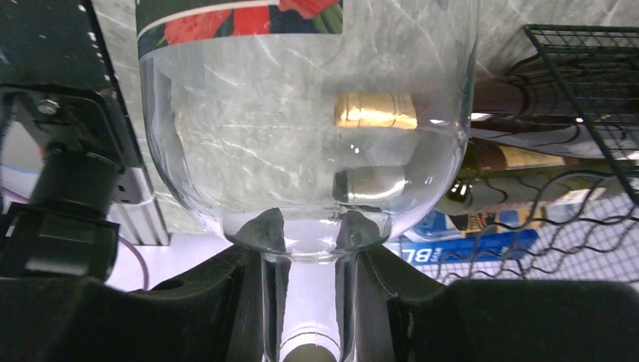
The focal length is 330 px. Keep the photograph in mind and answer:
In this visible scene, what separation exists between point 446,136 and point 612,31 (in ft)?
0.881

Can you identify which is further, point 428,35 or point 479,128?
point 479,128

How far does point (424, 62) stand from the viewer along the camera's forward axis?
69 millimetres

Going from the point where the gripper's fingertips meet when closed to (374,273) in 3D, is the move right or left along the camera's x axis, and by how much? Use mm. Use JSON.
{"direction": "right", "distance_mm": 18}

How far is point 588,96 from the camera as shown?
233mm

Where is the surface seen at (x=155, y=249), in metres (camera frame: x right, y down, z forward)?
(-0.306, 0.126, 0.586)

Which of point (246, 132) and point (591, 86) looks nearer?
point (246, 132)

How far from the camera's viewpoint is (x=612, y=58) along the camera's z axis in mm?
249

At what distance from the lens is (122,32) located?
0.222m

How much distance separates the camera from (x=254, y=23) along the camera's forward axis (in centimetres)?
6.3

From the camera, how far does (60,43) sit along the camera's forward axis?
22.4cm

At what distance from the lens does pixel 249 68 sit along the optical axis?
0.066 metres

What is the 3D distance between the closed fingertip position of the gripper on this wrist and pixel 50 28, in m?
0.222

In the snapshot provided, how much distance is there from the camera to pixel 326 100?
2.61 inches

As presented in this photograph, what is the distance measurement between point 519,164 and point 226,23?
0.305 meters

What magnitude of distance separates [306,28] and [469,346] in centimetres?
5.7

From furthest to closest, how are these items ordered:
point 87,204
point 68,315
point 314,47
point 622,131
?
point 87,204, point 622,131, point 314,47, point 68,315

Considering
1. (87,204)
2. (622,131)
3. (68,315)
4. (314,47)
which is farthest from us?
(87,204)

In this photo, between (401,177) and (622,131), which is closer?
(401,177)

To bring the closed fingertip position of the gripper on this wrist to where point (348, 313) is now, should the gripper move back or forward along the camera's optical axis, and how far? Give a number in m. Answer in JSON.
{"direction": "back", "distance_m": 0.049}

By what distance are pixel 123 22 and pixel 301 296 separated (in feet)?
0.731

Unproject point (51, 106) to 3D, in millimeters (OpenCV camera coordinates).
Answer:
(-229, -61, 271)

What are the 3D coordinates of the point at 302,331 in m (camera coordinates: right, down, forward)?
(-0.007, 0.046, 0.099)

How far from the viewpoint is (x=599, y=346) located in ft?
0.097

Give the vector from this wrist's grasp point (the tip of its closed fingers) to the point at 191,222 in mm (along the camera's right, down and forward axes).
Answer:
(-204, 48, 364)

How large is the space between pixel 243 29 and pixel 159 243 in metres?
0.607

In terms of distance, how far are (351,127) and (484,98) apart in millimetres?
203
